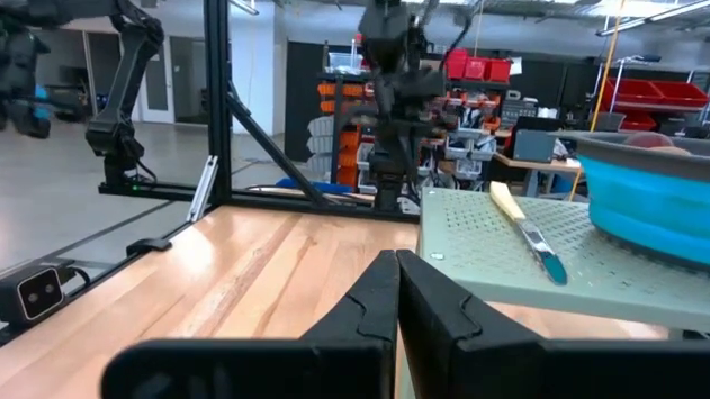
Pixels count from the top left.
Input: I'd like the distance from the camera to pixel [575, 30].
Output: about 429.8 centimeters
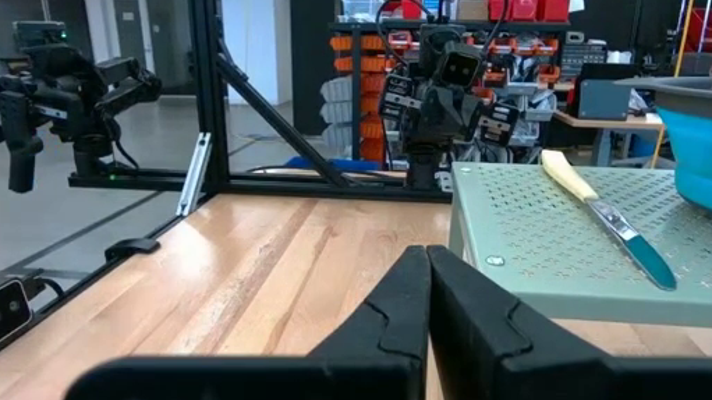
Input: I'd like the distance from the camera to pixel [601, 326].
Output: about 42.6 centimeters
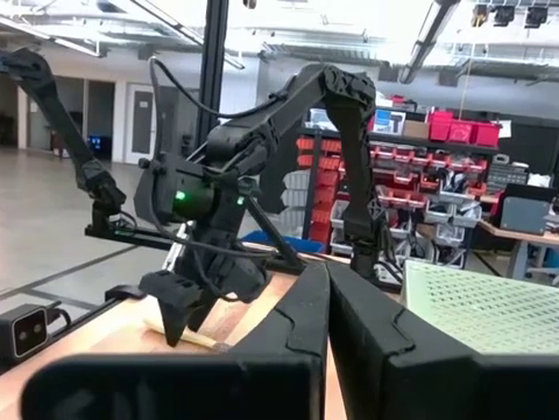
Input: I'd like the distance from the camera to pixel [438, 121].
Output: about 207.5 centimeters
